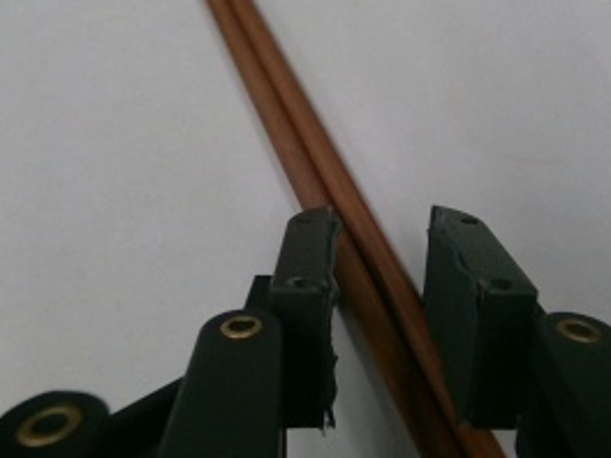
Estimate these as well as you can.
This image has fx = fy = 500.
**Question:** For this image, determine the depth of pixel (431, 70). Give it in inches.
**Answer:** 4.3 inches.

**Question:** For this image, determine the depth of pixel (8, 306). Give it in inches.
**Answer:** 4.6 inches.

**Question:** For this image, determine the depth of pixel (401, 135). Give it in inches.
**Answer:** 4.1 inches.

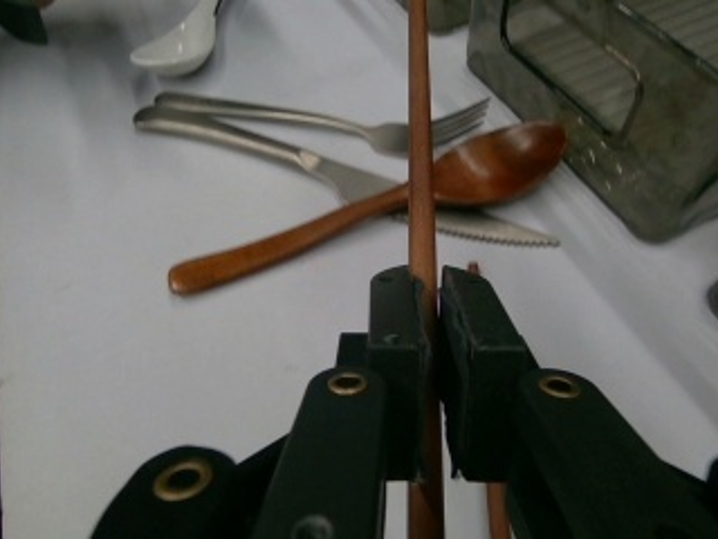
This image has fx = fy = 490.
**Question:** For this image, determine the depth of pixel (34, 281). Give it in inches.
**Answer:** 8.9 inches.

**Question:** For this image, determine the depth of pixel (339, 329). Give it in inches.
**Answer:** 7.6 inches.

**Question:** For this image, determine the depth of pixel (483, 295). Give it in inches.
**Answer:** 3.5 inches.

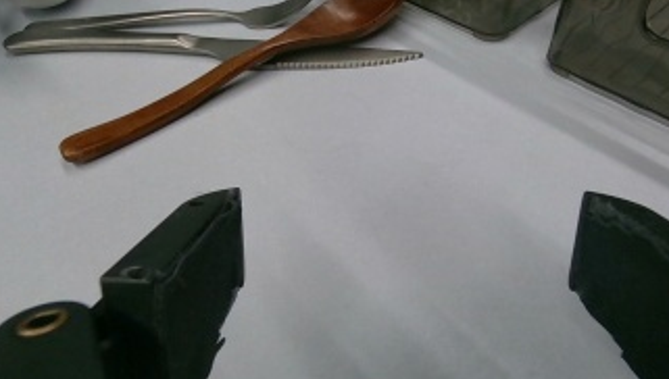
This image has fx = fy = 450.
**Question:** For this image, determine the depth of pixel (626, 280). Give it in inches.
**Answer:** 3.1 inches.

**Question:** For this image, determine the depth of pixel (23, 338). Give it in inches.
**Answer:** 2.4 inches.

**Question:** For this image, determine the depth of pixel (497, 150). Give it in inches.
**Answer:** 6.8 inches.

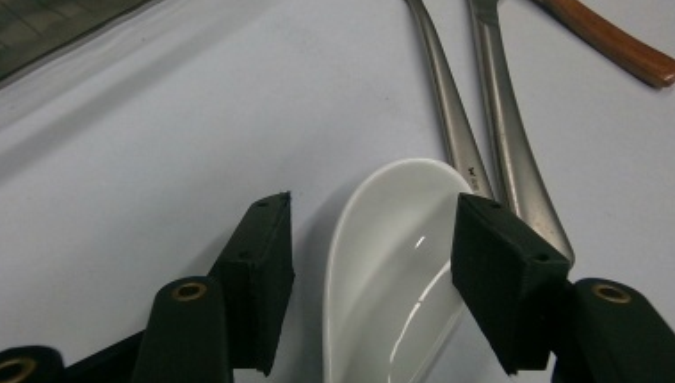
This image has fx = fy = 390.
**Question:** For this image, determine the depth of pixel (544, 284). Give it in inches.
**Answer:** 2.7 inches.

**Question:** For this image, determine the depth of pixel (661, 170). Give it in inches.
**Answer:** 5.9 inches.

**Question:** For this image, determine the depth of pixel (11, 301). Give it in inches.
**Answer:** 3.9 inches.

